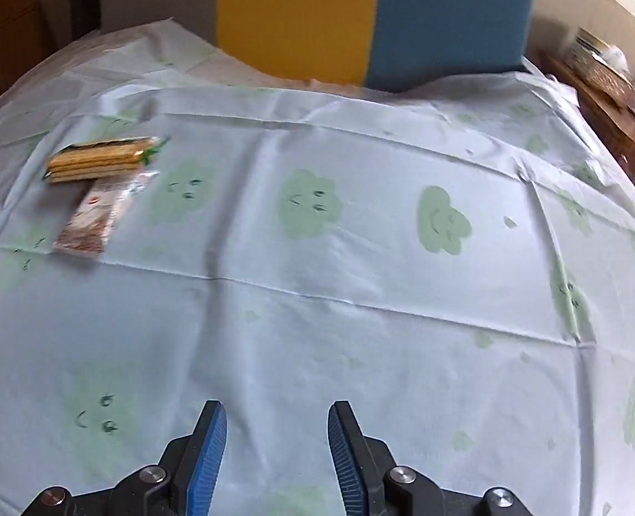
Q1. What's the straight distance from the spot at pixel (527, 274) over to the brown packet @ (93, 218)?
A1. 0.313 m

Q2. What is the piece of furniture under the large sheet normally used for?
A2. Sleeping or resting

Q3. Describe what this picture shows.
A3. Two small packets lie on a pale sheet with green smiling shapes spread over a bed, with a two-fingered gripper in the foreground and a panelled headboard behind.

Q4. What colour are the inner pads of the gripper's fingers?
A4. The inner pads of the gripper's fingers are blue.

Q5. Camera-to-brown packet @ (93, 218) range?
A5. 0.195 m

